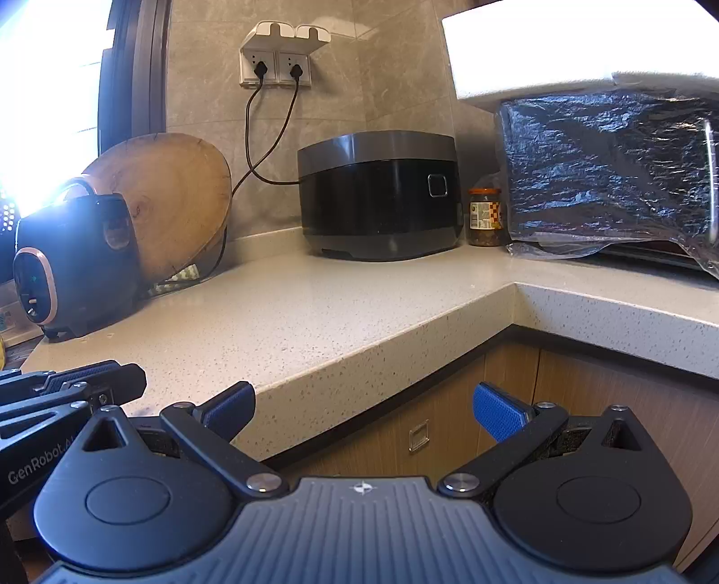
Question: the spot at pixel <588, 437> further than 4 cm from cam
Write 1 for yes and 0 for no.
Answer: 1

